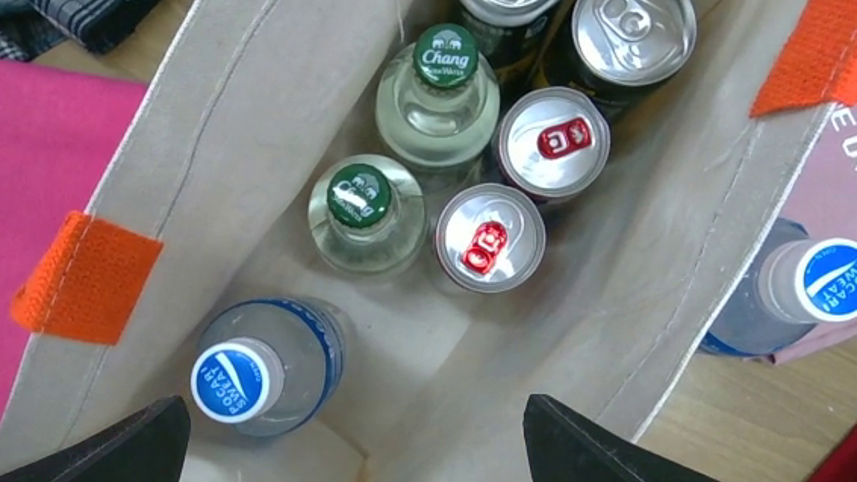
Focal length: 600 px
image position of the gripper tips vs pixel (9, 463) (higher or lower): higher
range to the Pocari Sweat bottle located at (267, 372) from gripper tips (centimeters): 7.4
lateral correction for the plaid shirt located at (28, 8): left
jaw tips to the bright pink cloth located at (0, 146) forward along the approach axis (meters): 0.273
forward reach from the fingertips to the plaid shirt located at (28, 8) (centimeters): 35.2
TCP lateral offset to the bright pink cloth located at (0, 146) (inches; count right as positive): -9.7
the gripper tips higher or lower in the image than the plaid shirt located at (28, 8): lower
